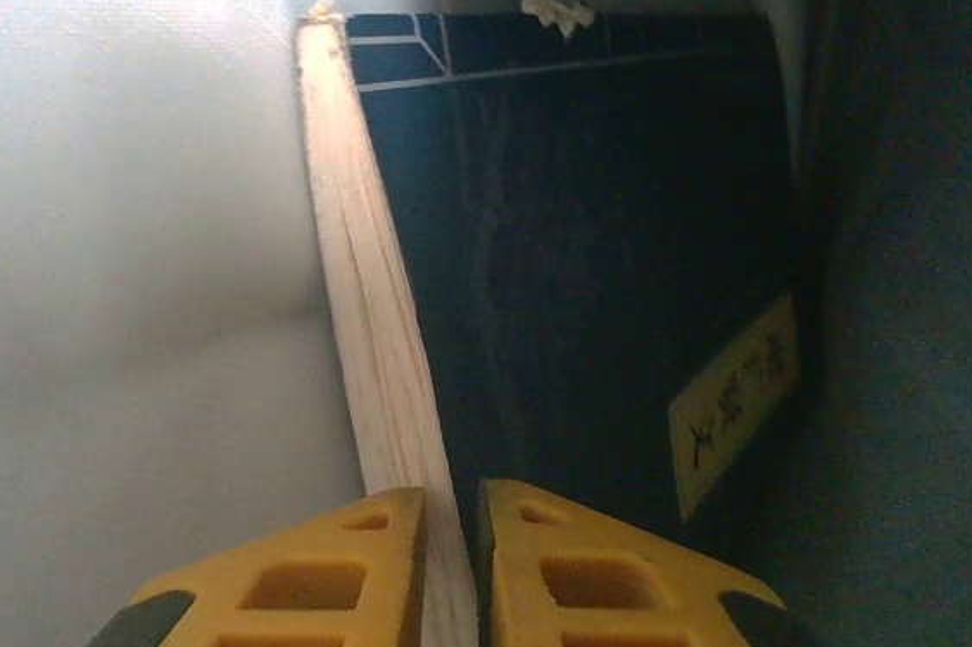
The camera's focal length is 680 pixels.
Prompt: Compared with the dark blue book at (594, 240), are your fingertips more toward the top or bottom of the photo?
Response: The fingertips are closer to the bottom edge than the dark blue book at (594, 240).

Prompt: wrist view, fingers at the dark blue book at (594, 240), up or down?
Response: The gripper should go up.

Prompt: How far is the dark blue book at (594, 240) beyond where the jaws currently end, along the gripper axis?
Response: Roughly 56 mm ahead of the tips.

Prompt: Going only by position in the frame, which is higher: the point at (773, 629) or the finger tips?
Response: The finger tips are higher in the frame.

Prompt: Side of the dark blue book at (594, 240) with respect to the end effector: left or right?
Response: Right, that's it.

